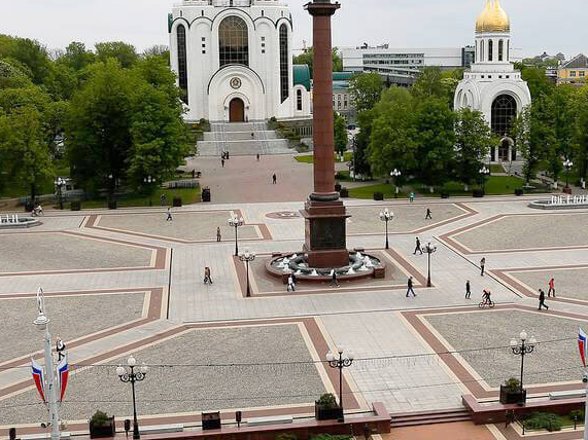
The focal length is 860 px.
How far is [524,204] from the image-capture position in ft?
226

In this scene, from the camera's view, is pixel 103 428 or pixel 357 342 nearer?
pixel 103 428

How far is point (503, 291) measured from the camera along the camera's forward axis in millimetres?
43721

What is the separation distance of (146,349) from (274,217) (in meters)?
30.2

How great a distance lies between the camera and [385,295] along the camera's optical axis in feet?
143

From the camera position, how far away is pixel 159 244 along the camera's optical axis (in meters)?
57.3

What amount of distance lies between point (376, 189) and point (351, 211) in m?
11.1

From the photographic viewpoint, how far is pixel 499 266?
1942 inches

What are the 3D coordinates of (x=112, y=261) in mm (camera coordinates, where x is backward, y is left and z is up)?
(-52722, 10667, -2488)

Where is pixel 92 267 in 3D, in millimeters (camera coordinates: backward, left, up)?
(-51494, 11581, -2783)

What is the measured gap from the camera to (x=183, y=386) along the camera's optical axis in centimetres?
3227

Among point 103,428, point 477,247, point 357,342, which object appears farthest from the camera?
point 477,247

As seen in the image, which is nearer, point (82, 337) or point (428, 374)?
point (428, 374)

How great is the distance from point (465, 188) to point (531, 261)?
26.7m

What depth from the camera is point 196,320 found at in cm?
4012

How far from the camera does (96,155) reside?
74172 millimetres

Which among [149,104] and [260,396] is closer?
[260,396]

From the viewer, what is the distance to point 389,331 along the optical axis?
3760 cm

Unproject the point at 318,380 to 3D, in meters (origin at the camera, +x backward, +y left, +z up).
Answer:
(-32.11, -0.94, -5.99)

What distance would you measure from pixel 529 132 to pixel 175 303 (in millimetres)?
46055

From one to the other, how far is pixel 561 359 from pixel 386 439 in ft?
32.7

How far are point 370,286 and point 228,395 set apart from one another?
15866 millimetres

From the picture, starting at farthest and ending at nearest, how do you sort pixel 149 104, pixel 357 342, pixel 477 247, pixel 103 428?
1. pixel 149 104
2. pixel 477 247
3. pixel 357 342
4. pixel 103 428
